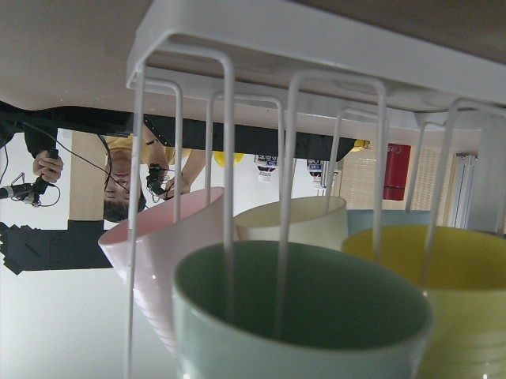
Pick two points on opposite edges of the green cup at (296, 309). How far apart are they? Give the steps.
True size ≈ 6.7 cm
Opposite edges: (175, 309), (430, 309)
Apparent size = 430 - 175 = 255 px
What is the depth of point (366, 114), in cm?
25.8
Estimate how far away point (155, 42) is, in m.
0.11
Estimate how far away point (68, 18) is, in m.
0.13
